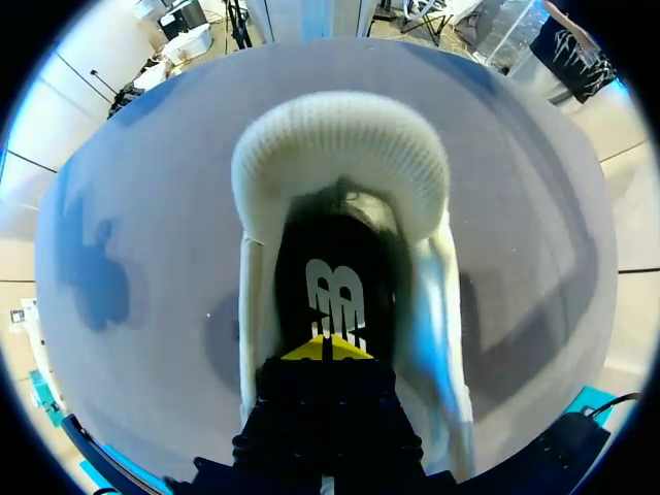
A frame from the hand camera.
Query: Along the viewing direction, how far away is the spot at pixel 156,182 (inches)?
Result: Approximately 6.0 in
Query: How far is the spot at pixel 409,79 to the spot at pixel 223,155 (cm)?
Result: Approximately 20.0 cm
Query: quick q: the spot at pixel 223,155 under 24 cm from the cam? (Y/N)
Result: Y
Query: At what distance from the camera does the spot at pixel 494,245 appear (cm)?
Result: Approximately 15.1 cm
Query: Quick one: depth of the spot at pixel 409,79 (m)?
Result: Approximately 0.163 m
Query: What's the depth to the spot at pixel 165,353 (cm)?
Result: Approximately 14.2 cm
